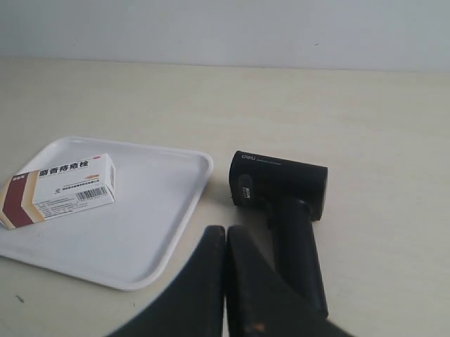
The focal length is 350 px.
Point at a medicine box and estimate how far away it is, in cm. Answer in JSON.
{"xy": [60, 188], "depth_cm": 40.3}
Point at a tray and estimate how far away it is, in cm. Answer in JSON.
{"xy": [162, 232], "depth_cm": 37.8}
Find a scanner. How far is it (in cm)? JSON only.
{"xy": [282, 187], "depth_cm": 33.2}
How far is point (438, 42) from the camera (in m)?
0.512
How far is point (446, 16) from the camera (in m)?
0.483
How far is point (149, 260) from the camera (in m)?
0.353
